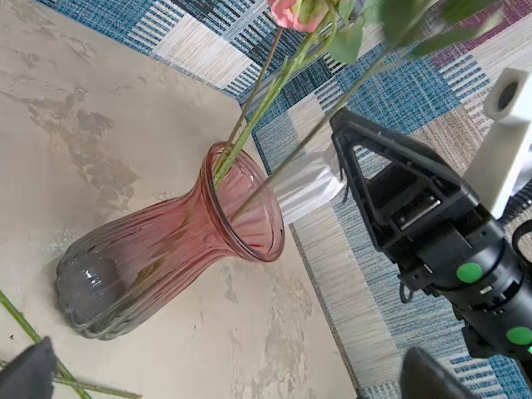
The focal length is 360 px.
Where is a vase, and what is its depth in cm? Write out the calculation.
Location: (126, 269)
Edges: (71, 322), (243, 203)
Size in the image = sqrt((243 - 71)**2 + (322 - 203)**2) = 209 px
Physical size ~ 19.5 cm
Depth = focal length * physical size / size in the image = 360 * 19.5 / 209 = 33.6 cm
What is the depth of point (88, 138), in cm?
48.5
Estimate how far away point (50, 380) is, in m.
0.091
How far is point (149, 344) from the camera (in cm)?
40.9
